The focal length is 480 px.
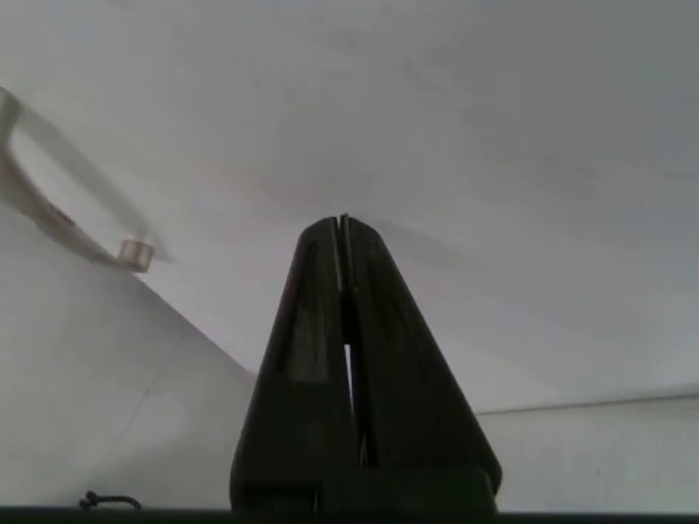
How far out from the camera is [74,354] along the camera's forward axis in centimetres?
86.7

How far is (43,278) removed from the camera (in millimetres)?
902

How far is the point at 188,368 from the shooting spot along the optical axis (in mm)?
873

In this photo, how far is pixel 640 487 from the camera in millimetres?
832

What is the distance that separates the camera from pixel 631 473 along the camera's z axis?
834 millimetres

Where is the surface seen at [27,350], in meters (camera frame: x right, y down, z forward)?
(-0.612, 0.169, 0.863)

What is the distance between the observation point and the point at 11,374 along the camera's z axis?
2.790 feet

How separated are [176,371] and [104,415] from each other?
0.495 ft

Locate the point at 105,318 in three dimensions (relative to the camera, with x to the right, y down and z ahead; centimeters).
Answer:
(-46.9, 10.8, 89.0)

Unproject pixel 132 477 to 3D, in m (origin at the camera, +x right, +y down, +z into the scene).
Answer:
(-0.381, 0.379, 0.814)

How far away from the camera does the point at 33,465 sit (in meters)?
0.81

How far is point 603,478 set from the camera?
0.83m

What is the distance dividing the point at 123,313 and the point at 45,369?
17.6cm

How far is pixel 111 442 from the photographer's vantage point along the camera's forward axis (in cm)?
82.9

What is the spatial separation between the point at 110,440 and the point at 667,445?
0.94 m

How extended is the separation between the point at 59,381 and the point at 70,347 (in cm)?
6.4

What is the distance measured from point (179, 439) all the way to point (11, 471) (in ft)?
1.00
